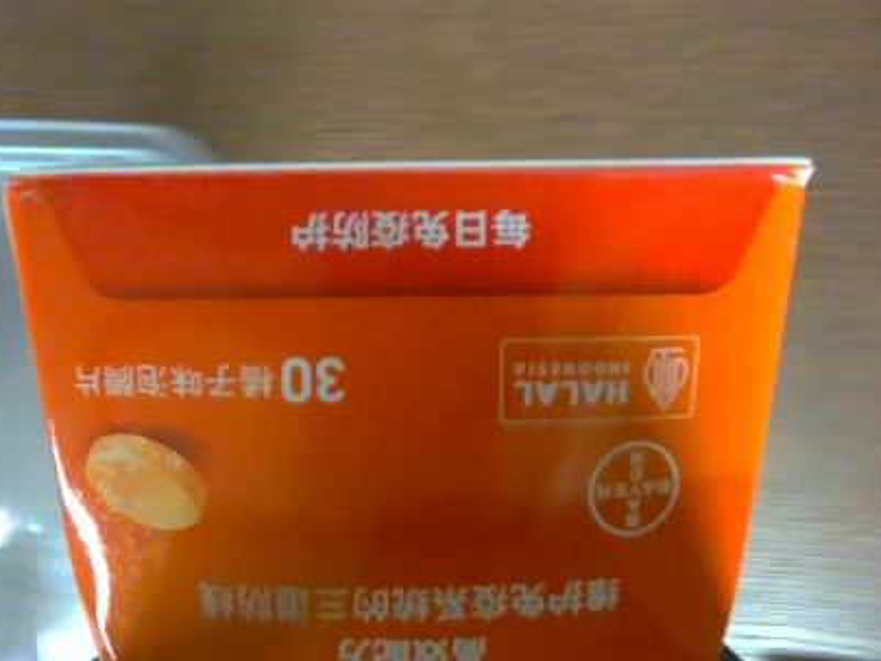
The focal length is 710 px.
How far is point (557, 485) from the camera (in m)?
0.063
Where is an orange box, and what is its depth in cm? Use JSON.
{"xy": [408, 371], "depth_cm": 6.1}
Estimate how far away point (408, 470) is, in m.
0.062
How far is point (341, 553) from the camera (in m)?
0.064
